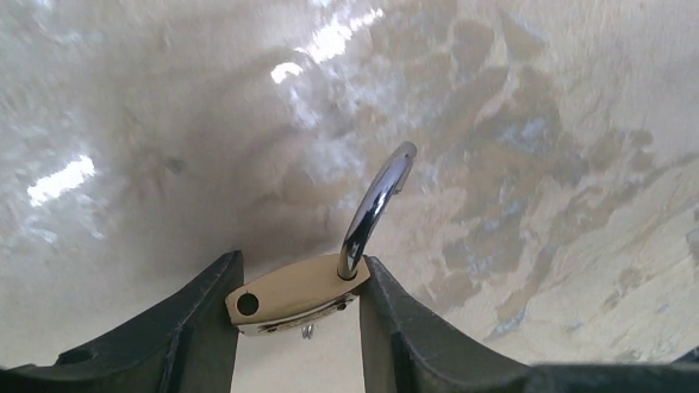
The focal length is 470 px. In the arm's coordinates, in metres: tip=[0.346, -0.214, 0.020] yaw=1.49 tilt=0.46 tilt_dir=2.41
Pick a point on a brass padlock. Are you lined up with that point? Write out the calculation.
Brass padlock: at (306, 291)
Spot straight below the gripper: (293, 244)
Error right in the image ≈ -0.006 m (measured in the arm's xy plane; from this camera angle, the point appears right of the landing spot)
Error up in the image ≈ 0.013 m (measured in the arm's xy plane; from this camera angle, the point appears below the landing spot)
Image right, in the arm's axes = (cos(yaw), sin(yaw)) = (cos(1.49), sin(1.49)) = (0.081, 0.997)
Image up, in the arm's axes = (-sin(yaw), cos(yaw)) = (-0.997, 0.081)
Move = error right × image right + error up × image up = -0.006 × (0.081, 0.997) + 0.013 × (-0.997, 0.081) = (-0.013, -0.005) m
Goal = tip + move = (0.346, -0.214) + (-0.013, -0.005) = (0.333, -0.219) m
Distance to move = √((-0.013)² + (-0.005)²) = 0.014 m
Lined up (within 0.02 m)? 0.014 < 0.02, so yes
